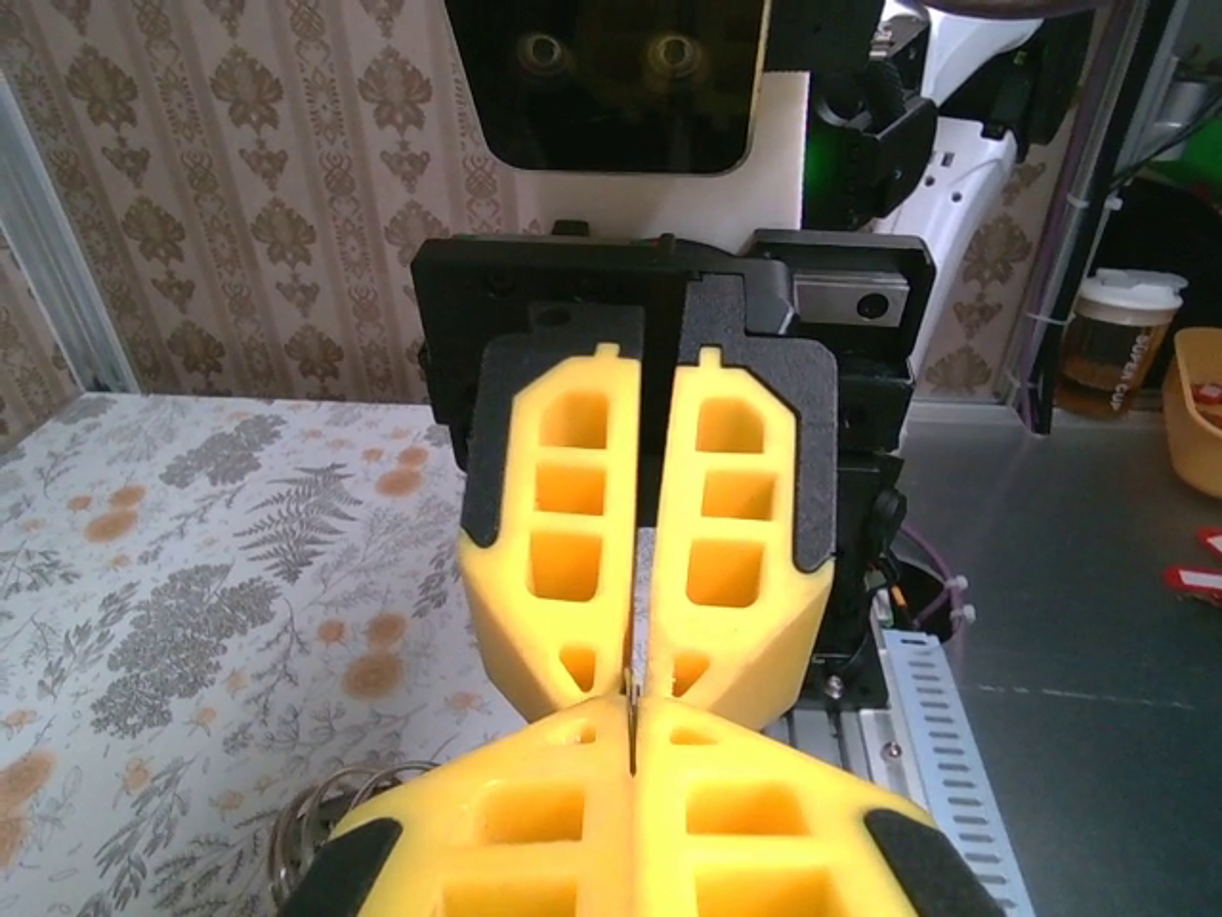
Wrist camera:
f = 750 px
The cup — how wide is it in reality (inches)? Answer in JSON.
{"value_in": 3.3}
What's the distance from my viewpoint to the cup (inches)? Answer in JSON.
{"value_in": 26.8}
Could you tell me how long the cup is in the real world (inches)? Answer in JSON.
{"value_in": 5.5}
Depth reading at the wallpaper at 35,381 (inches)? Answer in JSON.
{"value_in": 31.1}
